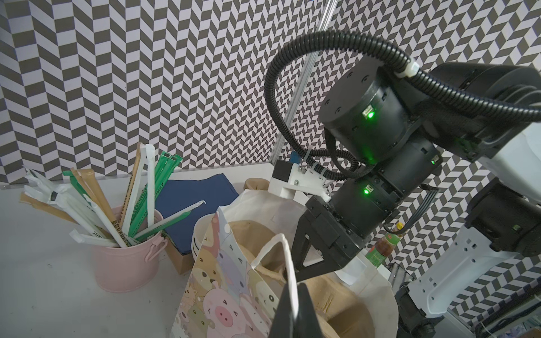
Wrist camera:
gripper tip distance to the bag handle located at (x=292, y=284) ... 1.4 centimeters
